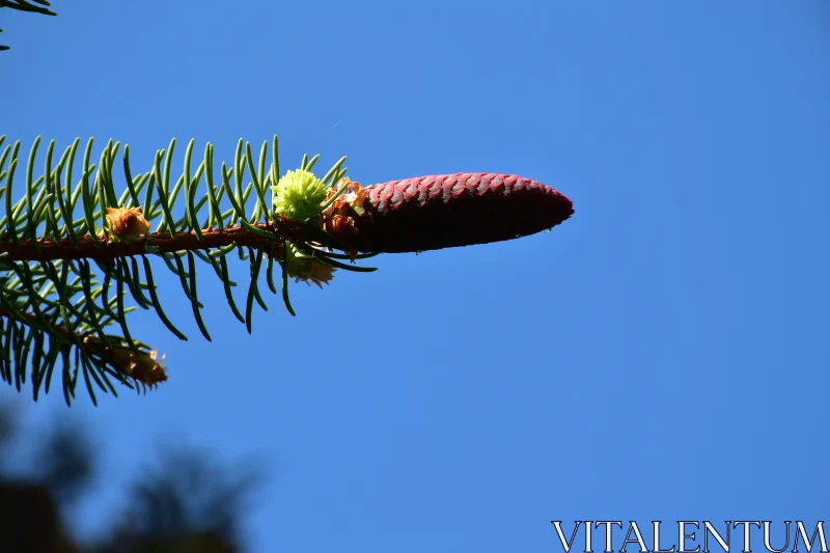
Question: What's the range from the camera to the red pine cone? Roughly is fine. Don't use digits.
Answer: Twenty-seven centimetres

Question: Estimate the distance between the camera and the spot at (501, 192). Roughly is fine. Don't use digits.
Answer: Twenty-seven centimetres

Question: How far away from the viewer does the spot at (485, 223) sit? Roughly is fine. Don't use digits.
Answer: Twenty-seven centimetres

